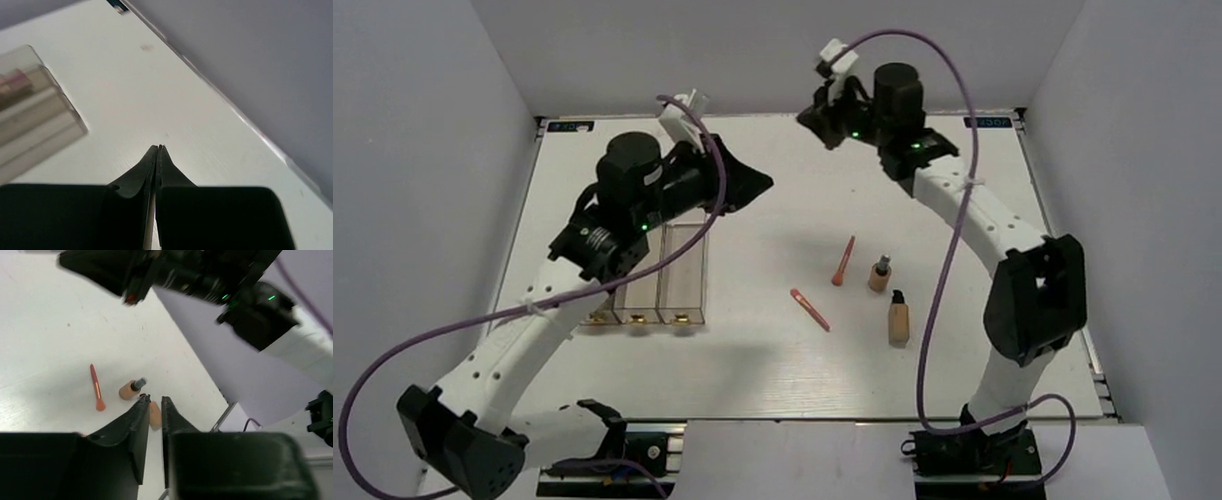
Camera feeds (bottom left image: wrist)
| forward fingertip travel left to the bottle near (131, 389) (millimeters) | 210 |
| the bottle near (131, 389) left-right relation to gripper | left |
